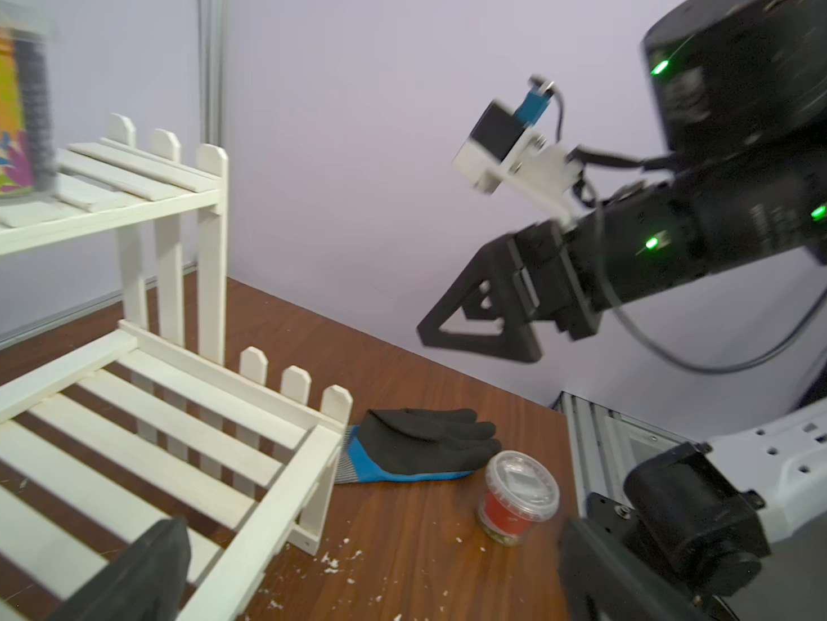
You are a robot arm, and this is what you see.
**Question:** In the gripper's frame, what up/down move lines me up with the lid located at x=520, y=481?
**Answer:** Down 227 mm.

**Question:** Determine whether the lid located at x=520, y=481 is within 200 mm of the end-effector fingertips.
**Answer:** No.

